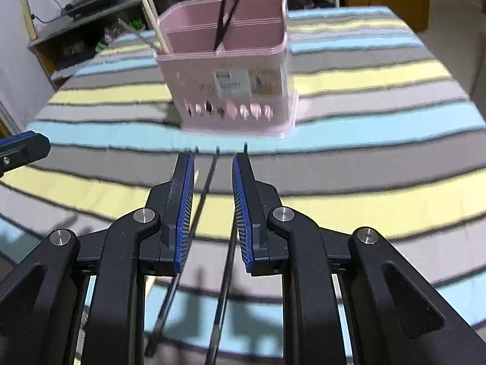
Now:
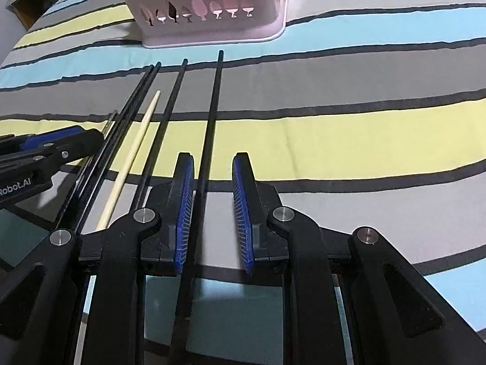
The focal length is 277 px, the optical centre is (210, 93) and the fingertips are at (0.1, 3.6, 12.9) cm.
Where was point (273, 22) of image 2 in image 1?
[286, 123]
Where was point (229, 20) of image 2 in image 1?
[253, 121]
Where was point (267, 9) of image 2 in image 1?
[282, 113]
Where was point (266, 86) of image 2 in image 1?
[278, 174]
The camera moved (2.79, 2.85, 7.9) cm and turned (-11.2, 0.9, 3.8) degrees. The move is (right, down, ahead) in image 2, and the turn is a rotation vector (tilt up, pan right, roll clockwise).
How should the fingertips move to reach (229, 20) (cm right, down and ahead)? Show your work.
Match in image 1: (253, 121)
Lens distortion: small
Corrected for the turn = (253, 121) rotated by (11.2, -0.9, -3.8) degrees = (249, 64)
Parallax in y = 64 - 20 = 44 px
Pixels from centre = 64 - 93 = -29 px
Depth = (focal length * move down - pixels from centre * move ahead) / parallax = (277 * 2.85 - (-29) * 7.9) / 44 = (789.45 - (-229.1)) / 44 = 1018.55 / 44 = 23.1 cm
Right of the camera = (x - centre x) * depth / focal length = (229 - 210) * 23.1 / 277 = 1.6 cm
Down from the camera = (y - centre y) * depth / focal length = (20 - 93) * 23.1 / 277 = -6.1 cm
From the fingertips = (right, down, depth) - fingertips = (1.6, -6.1, 23.1) - (0.1, 3.6, 12.9) = (1.5, -9.7, 10.2) cm
Between the fingers? no
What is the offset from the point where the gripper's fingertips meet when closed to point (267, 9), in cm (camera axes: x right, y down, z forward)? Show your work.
Match in image 1: (282, 113)
Lens distortion: too large to triangulate
Depth by eye: about 21.6 cm
Right of the camera: about 4.7 cm
Down from the camera: about -6.9 cm
From the fingertips = (right, down, depth) - fingertips = (4.7, -6.9, 21.6) - (0.1, 3.6, 12.9) = (4.6, -10.5, 8.7) cm
Between the fingers? no
